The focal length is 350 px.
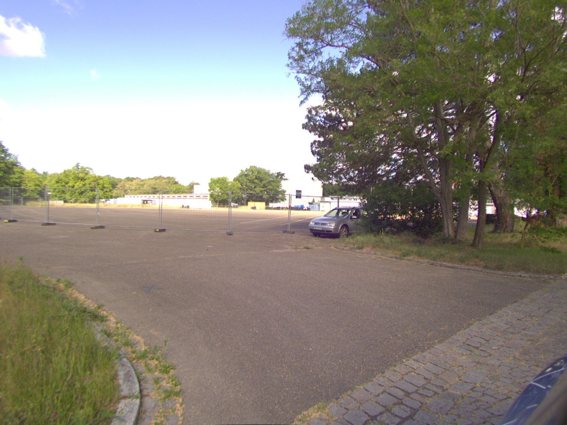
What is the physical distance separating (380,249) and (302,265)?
163 inches

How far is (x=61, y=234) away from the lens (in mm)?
13807

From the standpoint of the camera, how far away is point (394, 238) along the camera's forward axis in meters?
11.8

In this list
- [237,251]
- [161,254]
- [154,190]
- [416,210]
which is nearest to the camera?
[161,254]

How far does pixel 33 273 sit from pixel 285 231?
42.8 feet

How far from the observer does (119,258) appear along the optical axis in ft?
28.7

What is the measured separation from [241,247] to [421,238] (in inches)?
254

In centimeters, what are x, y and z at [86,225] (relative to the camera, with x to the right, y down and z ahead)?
(-1081, 69, 1859)

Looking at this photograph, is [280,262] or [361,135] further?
[361,135]

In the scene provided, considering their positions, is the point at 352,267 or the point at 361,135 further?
the point at 361,135

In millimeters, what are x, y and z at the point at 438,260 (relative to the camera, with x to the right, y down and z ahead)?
(4331, 1287, 10220)

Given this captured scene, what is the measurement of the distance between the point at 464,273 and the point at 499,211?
13.1 m

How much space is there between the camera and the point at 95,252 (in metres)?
9.60

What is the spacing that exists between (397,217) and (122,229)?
13.0 m

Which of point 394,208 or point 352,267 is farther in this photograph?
point 394,208

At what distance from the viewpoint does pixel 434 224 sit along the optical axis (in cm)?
1427

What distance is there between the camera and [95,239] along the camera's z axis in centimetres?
1244

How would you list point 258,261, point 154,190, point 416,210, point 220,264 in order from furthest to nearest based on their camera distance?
point 154,190 > point 416,210 > point 258,261 > point 220,264

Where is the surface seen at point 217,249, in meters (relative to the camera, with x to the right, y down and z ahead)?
(-2.15, 1.14, 11.24)

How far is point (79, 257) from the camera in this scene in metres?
8.71

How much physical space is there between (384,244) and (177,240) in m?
7.50

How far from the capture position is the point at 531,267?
9.29m

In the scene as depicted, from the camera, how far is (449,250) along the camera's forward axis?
35.4 feet
